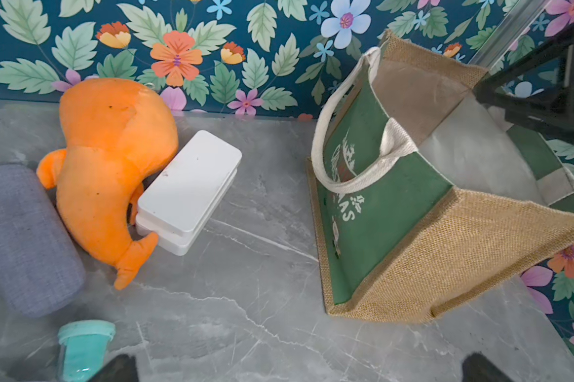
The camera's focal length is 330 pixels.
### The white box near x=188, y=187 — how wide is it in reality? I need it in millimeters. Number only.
72

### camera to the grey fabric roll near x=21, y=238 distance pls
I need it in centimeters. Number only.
30.0

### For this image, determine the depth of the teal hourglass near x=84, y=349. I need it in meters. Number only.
0.283

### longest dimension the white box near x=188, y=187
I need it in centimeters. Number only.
13.8

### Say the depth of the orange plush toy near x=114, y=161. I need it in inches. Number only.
13.7

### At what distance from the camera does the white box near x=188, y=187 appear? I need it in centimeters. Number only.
38.1

